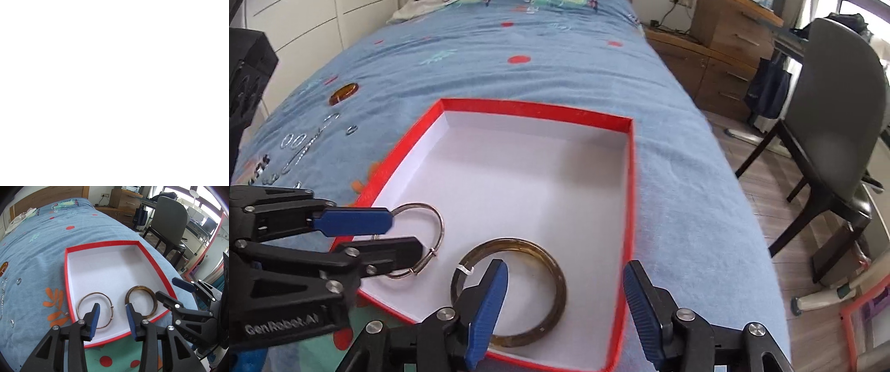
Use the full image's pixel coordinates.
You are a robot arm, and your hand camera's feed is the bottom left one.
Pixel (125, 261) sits 9.1 inches from the camera.
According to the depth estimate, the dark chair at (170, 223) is 22.1 inches from the camera.
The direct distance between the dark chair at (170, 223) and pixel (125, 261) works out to 30.8 inches.
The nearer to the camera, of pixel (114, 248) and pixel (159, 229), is pixel (114, 248).
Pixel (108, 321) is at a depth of 5.9 inches.
